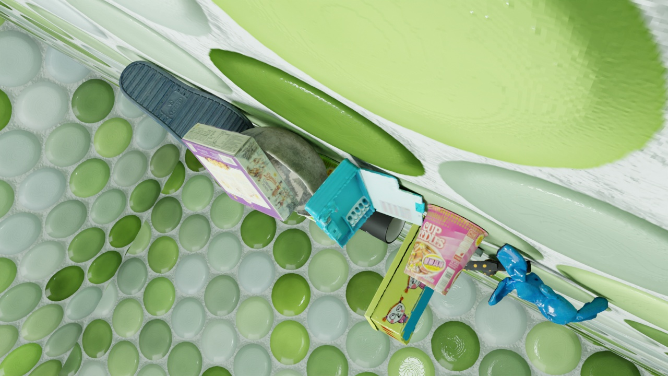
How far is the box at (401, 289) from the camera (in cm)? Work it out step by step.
Endpoints: (419, 228), (370, 325)
True size ≈ 20.5 cm
Size in pixels = √((419 - 370)² + (325 - 228)²) = 109 px
Focal length ≈ 480 px
Depth = focal length × true size / size in pixels = 480 × 20.5 / 109 = 90.3 cm
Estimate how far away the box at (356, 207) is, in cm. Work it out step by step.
Endpoints: (343, 159), (421, 224)
True size ≈ 15.7 cm
Size in pixels = √((421 - 343)² + (224 - 159)²) = 102 px
Depth = focal length × true size / size in pixels = 480 × 15.7 / 102 = 73.9 cm
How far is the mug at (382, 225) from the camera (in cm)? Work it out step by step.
Endpoints: (368, 218), (399, 234)
True size ≈ 7.6 cm
Size in pixels = √((399 - 368)² + (234 - 218)²) = 35 px
Depth = focal length × true size / size in pixels = 480 × 7.6 / 35 = 104.2 cm
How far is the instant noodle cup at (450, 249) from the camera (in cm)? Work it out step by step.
Endpoints: (459, 215), (423, 283)
True size ≈ 11.4 cm
Size in pixels = √((459 - 423)² + (283 - 215)²) = 77 px
Depth = focal length × true size / size in pixels = 480 × 11.4 / 77 = 71.1 cm
